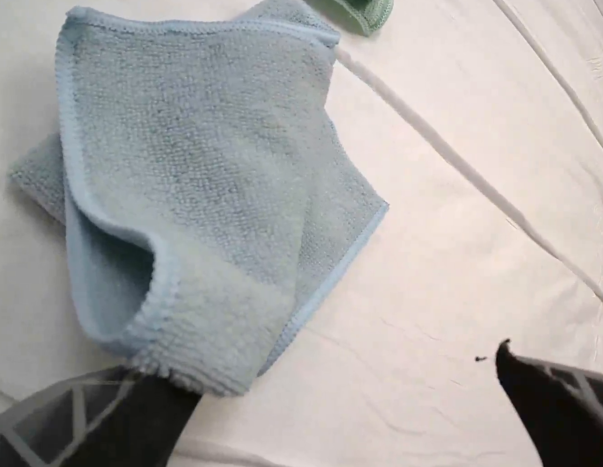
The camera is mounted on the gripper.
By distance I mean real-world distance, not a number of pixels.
So how far is the spot at <483, 48> from the spot at <449, 459>? A rough figure will do.
33 centimeters

Between the spot at <367, 215> and the spot at <387, 113>, which is nearer the lens?
the spot at <367, 215>

Judging from the image, how far is the spot at <367, 215> from the spot at <4, 208>? A rough figure will do.
15 centimeters

